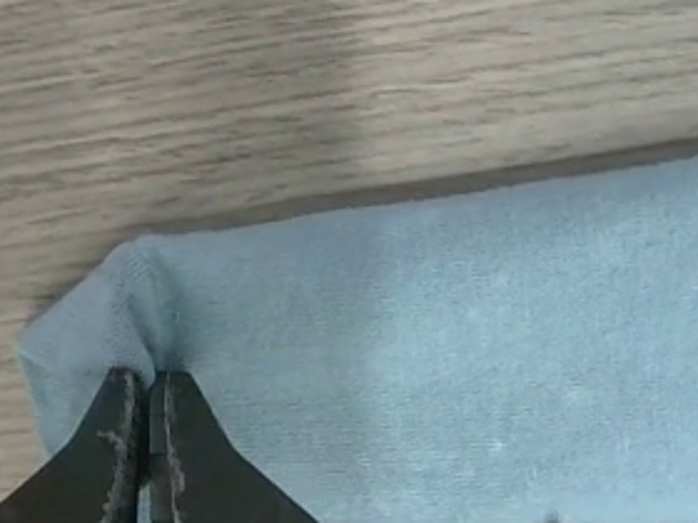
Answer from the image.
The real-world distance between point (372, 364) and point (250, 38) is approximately 5 centimeters.
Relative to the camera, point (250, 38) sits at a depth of 14 centimeters.
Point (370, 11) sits 14 centimeters from the camera.
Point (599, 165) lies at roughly 15 centimeters from the camera.
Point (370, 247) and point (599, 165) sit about 3 centimeters from each other.
